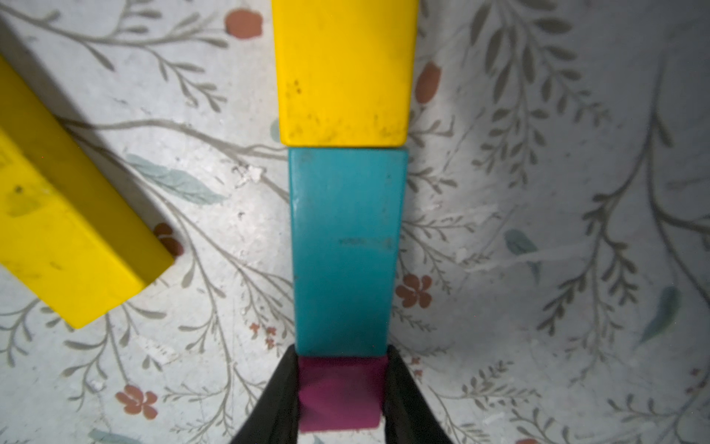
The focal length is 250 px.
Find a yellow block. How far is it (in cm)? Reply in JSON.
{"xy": [80, 248], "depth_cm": 6.5}
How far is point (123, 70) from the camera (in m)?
0.065
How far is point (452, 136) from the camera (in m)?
0.072
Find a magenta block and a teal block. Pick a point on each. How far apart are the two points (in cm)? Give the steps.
Magenta block: pixel (341, 384), depth ≈ 8.1 cm
Teal block: pixel (331, 210), depth ≈ 6.2 cm
Offset across the image ≈ 5.3 cm
Depth offset = 8.1 - 6.2 = 1.9 cm
Distance = √(offset across the image² + depth offset²) = √(5.3² + 1.9²) = 5.6 cm
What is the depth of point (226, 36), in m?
0.063
